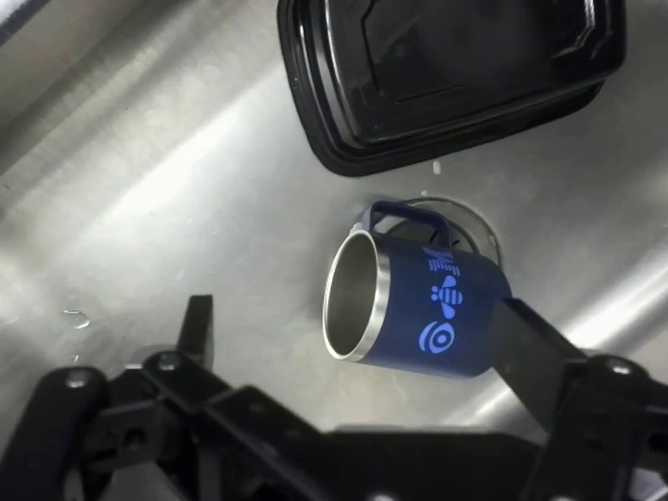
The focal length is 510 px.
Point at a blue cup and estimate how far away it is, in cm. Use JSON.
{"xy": [414, 293], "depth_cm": 30.9}
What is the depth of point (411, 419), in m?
0.415
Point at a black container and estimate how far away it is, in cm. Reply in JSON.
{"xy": [426, 77], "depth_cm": 31.9}
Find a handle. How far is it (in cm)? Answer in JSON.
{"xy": [423, 216], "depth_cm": 37.7}
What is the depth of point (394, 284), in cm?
30.8
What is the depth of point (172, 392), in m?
0.105
